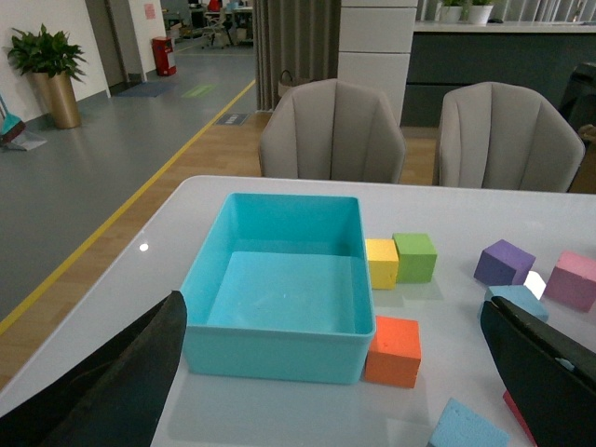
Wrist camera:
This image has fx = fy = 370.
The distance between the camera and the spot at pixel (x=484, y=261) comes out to 0.60 m.
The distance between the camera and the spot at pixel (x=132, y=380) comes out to 0.07 m.
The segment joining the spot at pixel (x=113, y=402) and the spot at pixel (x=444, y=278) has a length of 0.63 m.
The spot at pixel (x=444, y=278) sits 0.63 m from the camera.
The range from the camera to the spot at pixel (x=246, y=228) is 0.71 m.
